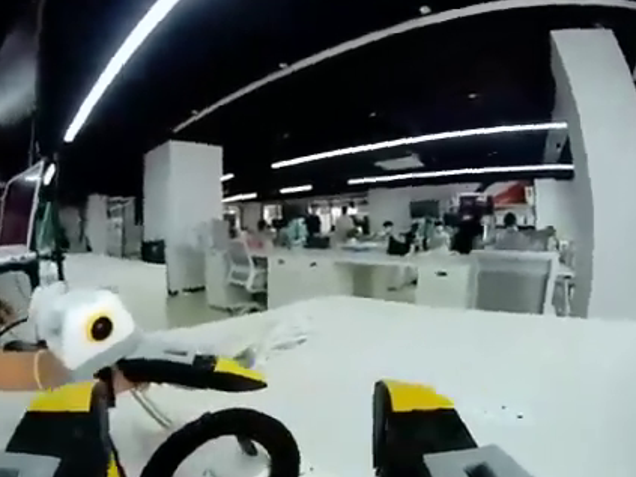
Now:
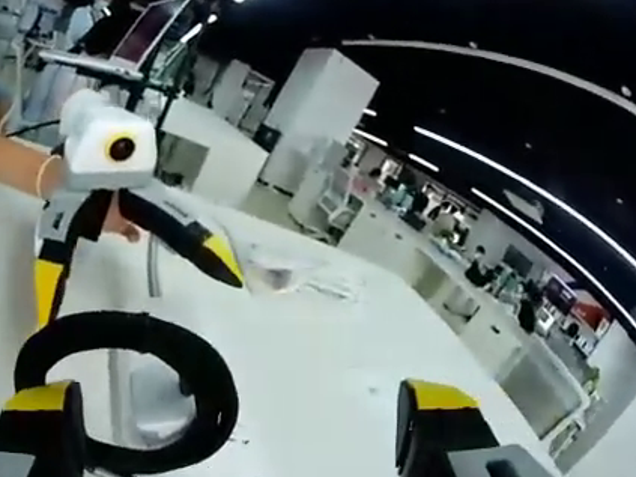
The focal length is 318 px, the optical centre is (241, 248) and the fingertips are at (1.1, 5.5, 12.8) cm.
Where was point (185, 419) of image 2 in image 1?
[266, 466]
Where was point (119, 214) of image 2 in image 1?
[126, 380]
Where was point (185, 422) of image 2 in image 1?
[267, 469]
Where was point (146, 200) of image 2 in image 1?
[146, 359]
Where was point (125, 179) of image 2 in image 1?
[118, 351]
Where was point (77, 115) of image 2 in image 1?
[48, 315]
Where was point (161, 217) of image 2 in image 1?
[165, 366]
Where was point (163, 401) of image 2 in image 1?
[245, 468]
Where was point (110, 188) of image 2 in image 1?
[109, 365]
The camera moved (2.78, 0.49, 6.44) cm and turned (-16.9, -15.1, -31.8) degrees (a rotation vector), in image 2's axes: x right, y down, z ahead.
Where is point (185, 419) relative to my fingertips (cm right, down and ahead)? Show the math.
Same point in image 1: (266, 466)
Lens distortion: too large to triangulate
Depth by eye ≈ 13.5 cm
Right of the camera ≈ -2.7 cm
Down from the camera ≈ 8.2 cm
From the fingertips = (right, down, depth) - fingertips = (-2.7, 8.2, 13.5) - (1.1, 5.5, 12.8) = (-3.8, 2.7, 0.7) cm
Between the fingers? no
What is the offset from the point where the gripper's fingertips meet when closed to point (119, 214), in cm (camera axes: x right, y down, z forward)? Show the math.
Same point in image 1: (126, 380)
Lens distortion: too large to triangulate
Depth by eye ≈ 29.7 cm
Right of the camera ≈ -12.0 cm
Down from the camera ≈ -3.4 cm
From the fingertips = (right, down, depth) - fingertips = (-12.0, -3.4, 29.7) - (1.1, 5.5, 12.8) = (-13.1, -8.9, 16.9) cm
Between the fingers? no
